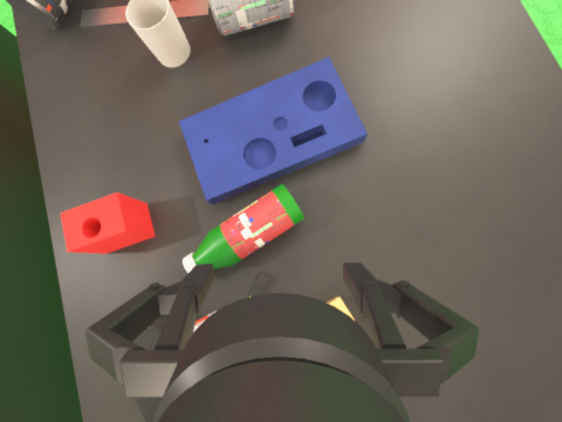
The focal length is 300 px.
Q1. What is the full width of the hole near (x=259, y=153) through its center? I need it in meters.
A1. 0.042

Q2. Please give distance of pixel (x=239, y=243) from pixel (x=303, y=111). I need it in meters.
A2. 0.185

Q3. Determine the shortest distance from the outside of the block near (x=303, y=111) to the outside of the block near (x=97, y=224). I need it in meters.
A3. 0.086

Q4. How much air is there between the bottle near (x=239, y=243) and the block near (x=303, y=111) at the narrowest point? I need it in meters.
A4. 0.018

